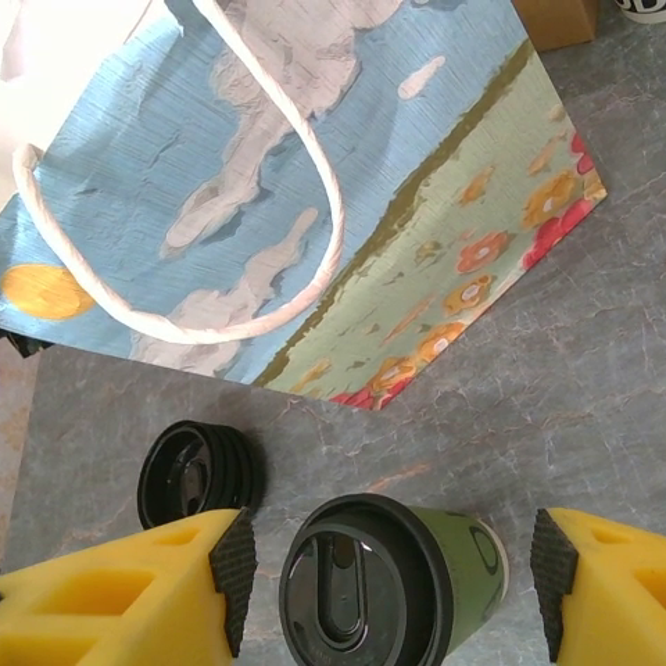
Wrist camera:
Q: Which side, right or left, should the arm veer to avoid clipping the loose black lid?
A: right
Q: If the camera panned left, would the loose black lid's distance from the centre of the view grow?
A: no
